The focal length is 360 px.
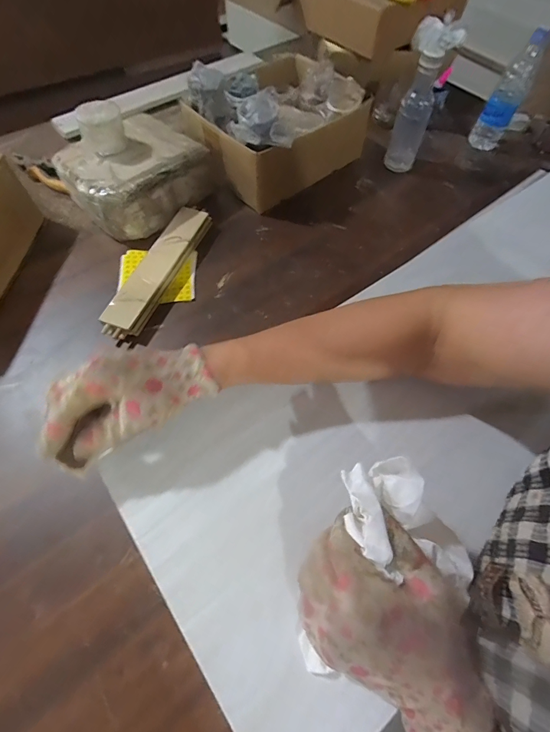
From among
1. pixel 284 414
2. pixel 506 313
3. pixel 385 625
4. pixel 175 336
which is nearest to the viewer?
pixel 385 625

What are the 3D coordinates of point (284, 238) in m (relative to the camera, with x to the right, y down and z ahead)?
(0.017, -0.240, 0.671)

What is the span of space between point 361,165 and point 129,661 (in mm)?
910

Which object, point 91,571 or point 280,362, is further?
point 91,571

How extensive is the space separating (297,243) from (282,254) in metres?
0.04

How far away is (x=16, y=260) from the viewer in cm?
58.7

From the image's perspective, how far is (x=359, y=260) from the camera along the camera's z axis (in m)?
0.66

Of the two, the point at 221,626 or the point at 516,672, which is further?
the point at 221,626

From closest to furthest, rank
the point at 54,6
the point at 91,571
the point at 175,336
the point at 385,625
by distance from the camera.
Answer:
the point at 385,625 → the point at 91,571 → the point at 175,336 → the point at 54,6

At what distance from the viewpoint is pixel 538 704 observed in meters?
0.19

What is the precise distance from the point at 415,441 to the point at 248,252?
19.02 inches

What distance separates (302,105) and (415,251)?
0.40m

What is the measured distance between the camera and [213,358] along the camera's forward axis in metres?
0.29

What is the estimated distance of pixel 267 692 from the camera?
0.25 meters

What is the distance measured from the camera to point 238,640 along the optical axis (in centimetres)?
26.0

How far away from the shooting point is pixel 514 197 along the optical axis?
58.2 cm

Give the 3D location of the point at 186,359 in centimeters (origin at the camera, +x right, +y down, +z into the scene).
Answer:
(-7.1, -0.5, 28.6)

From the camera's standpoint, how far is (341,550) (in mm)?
224

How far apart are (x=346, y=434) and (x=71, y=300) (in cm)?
50.6

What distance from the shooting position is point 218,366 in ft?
0.95

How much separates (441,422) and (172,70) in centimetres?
142.0

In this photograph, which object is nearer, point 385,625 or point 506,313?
point 385,625

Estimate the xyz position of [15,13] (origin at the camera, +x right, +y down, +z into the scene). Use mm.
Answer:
(-753, -1026, 1034)
